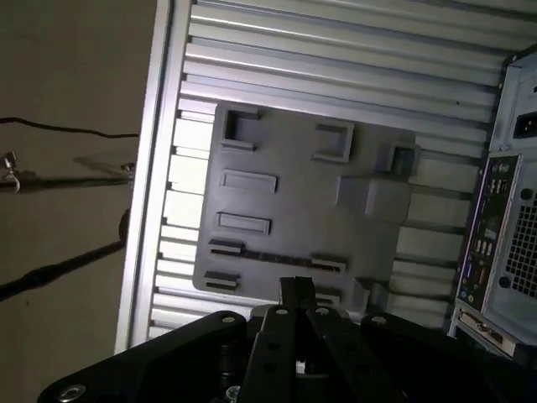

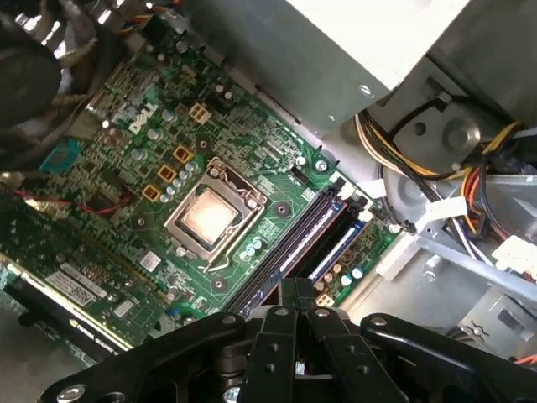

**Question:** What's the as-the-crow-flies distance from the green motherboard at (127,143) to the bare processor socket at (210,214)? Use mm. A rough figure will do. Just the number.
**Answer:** 82

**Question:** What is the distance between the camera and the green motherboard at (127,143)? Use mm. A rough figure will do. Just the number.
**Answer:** 244

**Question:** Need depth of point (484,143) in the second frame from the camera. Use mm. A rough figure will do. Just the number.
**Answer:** 238

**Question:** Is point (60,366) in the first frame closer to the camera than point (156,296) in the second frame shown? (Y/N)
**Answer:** N

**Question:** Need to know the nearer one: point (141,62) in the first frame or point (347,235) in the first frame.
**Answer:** point (347,235) in the first frame

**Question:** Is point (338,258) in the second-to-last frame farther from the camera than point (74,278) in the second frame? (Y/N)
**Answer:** Y

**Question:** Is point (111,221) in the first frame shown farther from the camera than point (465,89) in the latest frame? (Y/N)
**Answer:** Y

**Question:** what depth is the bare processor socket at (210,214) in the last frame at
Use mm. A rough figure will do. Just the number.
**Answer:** 244

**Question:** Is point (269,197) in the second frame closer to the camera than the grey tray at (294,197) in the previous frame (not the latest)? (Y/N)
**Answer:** Y

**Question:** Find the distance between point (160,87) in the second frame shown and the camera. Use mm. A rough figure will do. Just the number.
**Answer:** 238

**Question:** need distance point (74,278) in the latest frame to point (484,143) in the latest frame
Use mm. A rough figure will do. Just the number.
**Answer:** 291

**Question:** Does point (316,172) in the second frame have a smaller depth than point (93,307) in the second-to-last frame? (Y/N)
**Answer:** Y

